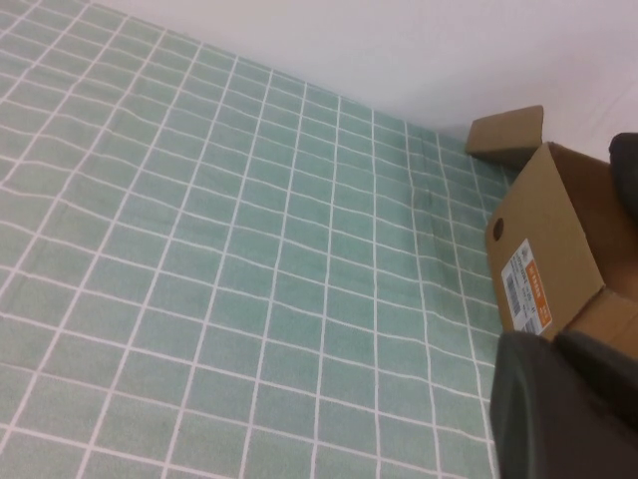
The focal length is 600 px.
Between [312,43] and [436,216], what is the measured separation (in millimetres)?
285

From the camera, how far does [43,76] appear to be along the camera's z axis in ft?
2.06

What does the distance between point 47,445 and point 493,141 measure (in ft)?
1.90

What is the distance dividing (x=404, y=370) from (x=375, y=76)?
17.51 inches

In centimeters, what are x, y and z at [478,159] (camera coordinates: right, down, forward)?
(21.8, -11.9, 80.3)

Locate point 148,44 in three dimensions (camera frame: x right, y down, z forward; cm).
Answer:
(-20.5, -25.1, 74.4)

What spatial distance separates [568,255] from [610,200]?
162 millimetres

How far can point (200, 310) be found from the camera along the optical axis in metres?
0.47

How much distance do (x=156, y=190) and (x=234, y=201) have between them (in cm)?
7.4

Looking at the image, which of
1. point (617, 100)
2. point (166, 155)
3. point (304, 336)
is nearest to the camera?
point (304, 336)

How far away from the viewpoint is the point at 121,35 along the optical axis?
740 mm

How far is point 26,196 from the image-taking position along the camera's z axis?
0.50 m

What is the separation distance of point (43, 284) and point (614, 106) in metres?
0.71

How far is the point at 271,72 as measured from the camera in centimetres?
79.5

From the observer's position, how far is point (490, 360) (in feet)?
1.75

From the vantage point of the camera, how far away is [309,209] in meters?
0.61

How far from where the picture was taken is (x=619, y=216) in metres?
0.62

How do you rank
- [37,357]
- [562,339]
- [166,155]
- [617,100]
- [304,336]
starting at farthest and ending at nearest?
1. [617,100]
2. [166,155]
3. [304,336]
4. [37,357]
5. [562,339]

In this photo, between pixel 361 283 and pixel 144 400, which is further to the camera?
pixel 361 283

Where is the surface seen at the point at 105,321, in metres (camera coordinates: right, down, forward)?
(-0.152, 0.053, 0.438)

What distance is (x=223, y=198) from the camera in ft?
1.90

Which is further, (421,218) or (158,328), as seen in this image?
(421,218)

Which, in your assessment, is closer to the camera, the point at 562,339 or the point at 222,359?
the point at 562,339
